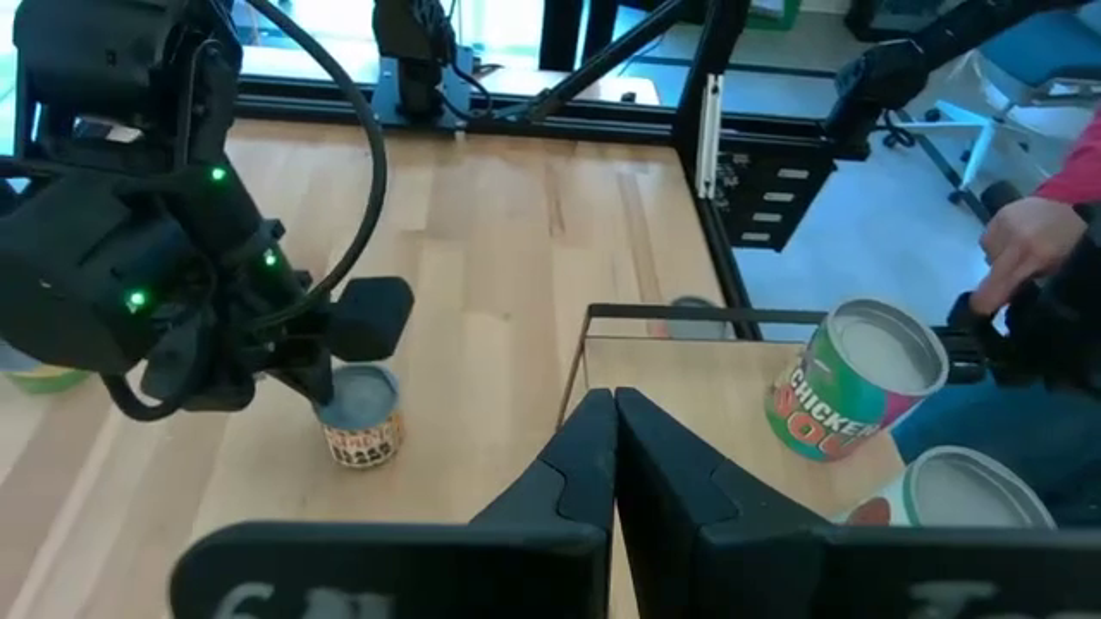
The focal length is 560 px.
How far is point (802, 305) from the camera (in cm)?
181.1
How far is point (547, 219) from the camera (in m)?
0.663
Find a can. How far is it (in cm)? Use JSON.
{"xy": [869, 368], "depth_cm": 28.7}
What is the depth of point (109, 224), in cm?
24.0
